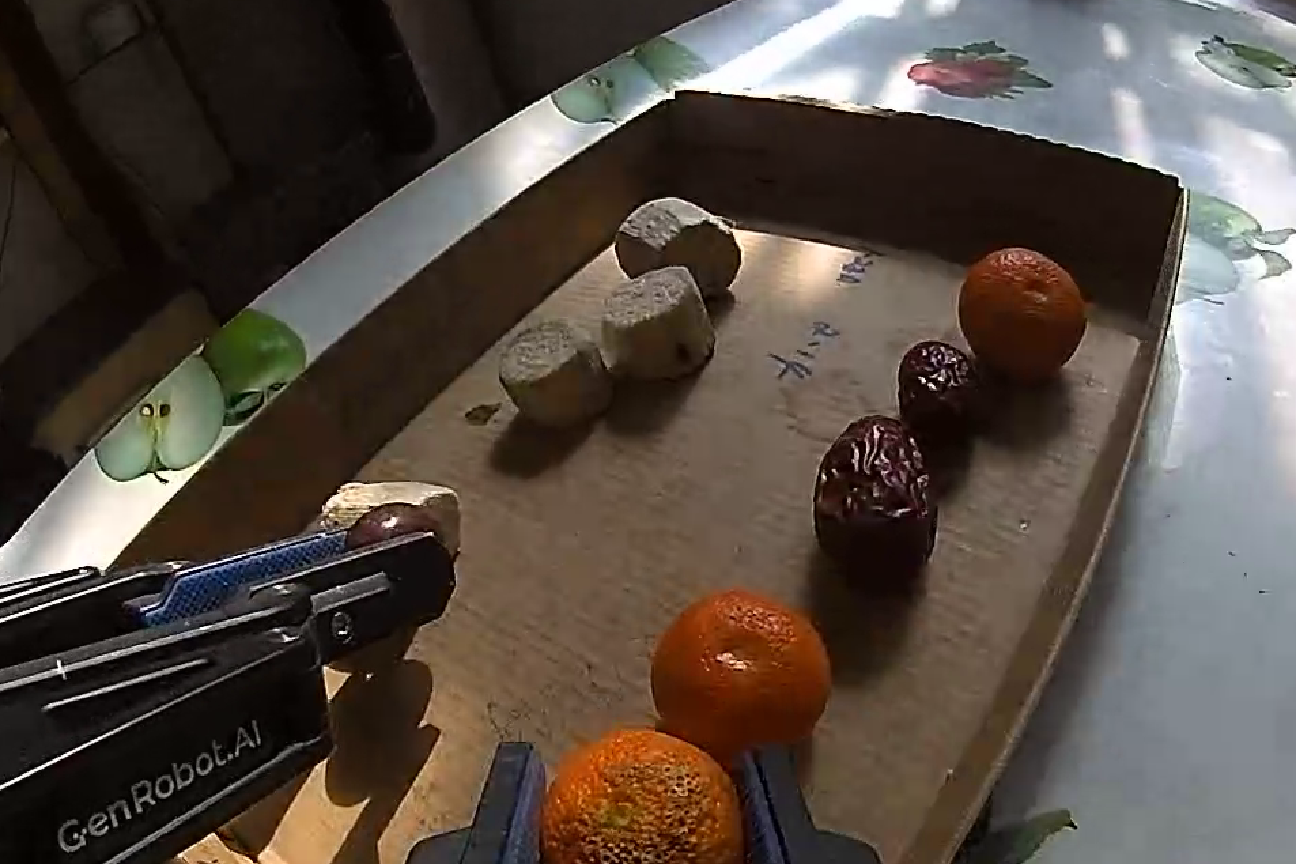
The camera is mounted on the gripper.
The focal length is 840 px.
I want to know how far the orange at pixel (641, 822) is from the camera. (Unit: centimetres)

Roughly 10.5 cm.

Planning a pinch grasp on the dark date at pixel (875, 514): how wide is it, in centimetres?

Best guess: 2.5 cm.

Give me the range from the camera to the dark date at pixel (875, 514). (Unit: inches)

It's roughly 6.4 in from the lens.

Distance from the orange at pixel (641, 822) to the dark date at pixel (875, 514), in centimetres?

The distance is about 8.6 cm.

